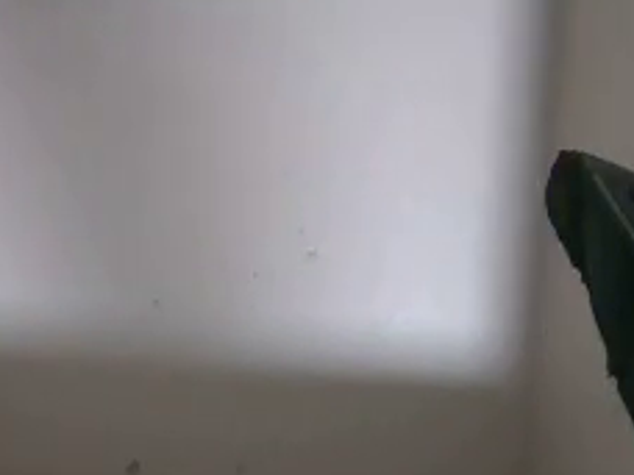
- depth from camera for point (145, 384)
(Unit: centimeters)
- approx. 41.7 cm
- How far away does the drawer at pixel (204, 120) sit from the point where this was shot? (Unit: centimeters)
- approx. 40.8 cm
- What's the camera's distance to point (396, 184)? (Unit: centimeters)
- approx. 42.4 cm
